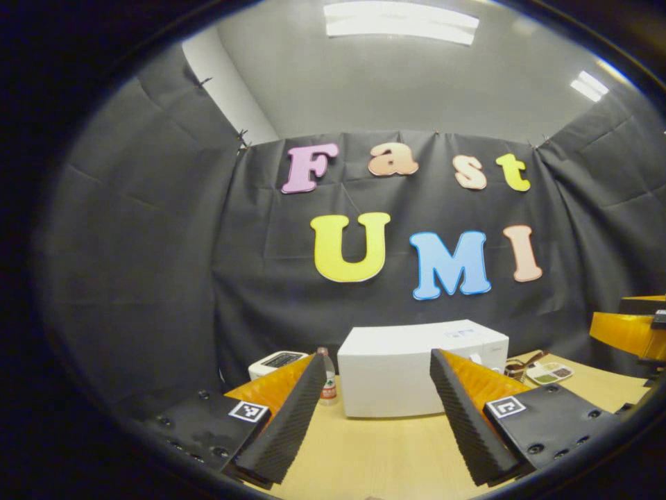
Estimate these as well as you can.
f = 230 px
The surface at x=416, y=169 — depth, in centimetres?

Its depth is about 100.7 centimetres.

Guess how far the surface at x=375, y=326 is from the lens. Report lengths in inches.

About 33.6 inches from the camera.

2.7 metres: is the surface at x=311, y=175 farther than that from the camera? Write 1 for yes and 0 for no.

0

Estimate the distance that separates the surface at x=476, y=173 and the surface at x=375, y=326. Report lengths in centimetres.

Best guess: 102.8 centimetres.

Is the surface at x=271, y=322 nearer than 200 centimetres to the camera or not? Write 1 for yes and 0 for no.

1

